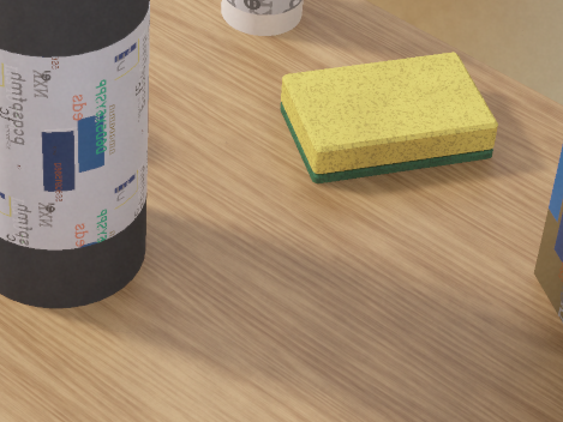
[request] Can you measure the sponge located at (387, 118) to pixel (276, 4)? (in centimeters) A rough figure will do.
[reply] 12 centimetres.
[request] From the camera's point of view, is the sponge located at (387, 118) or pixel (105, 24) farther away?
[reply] The sponge located at (387, 118).
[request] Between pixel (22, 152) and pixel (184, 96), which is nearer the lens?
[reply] Pixel (22, 152).
